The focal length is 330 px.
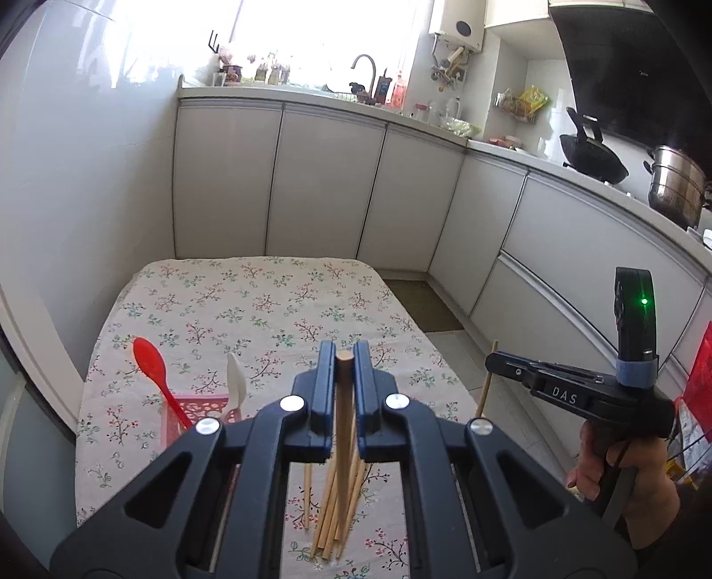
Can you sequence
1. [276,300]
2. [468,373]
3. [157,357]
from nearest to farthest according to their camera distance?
[157,357]
[276,300]
[468,373]

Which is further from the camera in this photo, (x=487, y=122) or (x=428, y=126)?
(x=487, y=122)

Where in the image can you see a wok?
(592, 155)

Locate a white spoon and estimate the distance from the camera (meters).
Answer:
(236, 379), 0.205 meters

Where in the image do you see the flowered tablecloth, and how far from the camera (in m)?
(249, 302), 0.495 m

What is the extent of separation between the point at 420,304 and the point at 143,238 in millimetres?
1109

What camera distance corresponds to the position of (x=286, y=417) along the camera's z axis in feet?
0.203

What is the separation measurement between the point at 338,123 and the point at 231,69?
2.544 feet

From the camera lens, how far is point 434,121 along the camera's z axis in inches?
51.32

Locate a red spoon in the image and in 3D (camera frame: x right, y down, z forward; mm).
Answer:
[151, 363], at (-165, 72, 187)

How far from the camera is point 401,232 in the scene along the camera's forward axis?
116.8 centimetres

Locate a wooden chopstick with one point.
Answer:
(343,401)

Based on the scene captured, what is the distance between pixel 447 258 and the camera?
1.184 metres

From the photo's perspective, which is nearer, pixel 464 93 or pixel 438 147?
pixel 438 147

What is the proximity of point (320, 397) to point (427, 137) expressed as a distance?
1132 mm

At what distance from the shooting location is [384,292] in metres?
0.625

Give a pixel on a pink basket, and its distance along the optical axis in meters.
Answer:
(200, 408), 0.212 meters

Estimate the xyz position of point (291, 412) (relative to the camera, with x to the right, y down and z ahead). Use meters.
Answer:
(-0.013, 0.034, 0.064)

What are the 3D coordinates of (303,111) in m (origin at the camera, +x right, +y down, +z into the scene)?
(-0.139, -0.581, 0.811)

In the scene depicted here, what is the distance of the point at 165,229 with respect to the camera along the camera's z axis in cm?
82.9

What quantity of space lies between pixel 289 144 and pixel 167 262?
58.7 centimetres

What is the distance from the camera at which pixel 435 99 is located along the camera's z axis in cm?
132.7

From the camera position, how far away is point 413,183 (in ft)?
3.462
